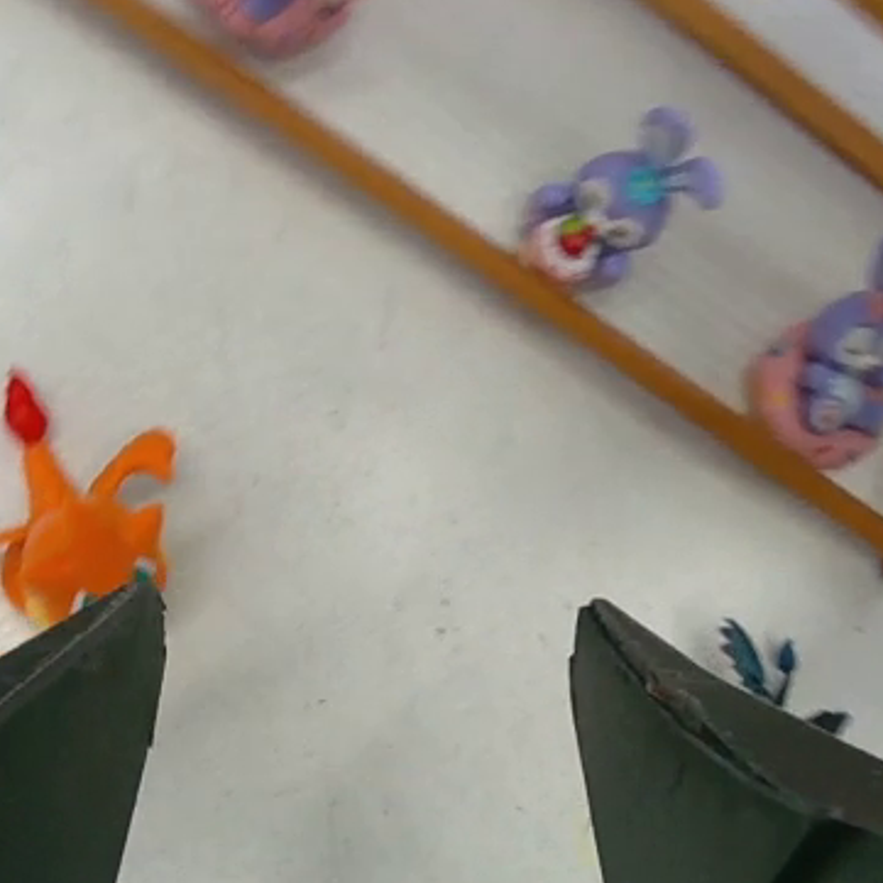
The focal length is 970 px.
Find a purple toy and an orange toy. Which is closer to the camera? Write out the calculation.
Purple toy: pixel (583, 231), depth ~ 35.1 cm
Orange toy: pixel (84, 544), depth ~ 24.1 cm
Compare the depths: 24.1 < 35.1
Closer: orange toy
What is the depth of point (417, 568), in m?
0.336
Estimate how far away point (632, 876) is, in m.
0.112
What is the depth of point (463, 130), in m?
0.382
